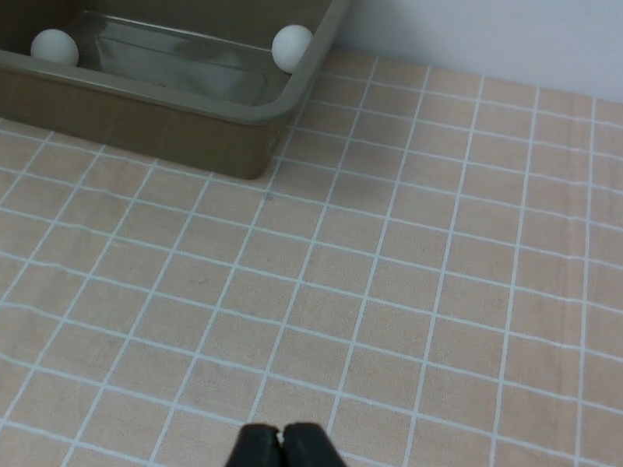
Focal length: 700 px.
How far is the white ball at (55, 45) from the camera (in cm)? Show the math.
Physical size ≈ 3.7 cm
Edges: (34, 41), (77, 50)
Size in the image = √((77 - 34)² + (50 - 41)²) = 44 px
Depth = focal length · physical size / size in the image = 700 · 3.7 / 44 = 58.9 cm
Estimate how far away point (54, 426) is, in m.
0.434
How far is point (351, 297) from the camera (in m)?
0.494
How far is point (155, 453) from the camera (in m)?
0.424
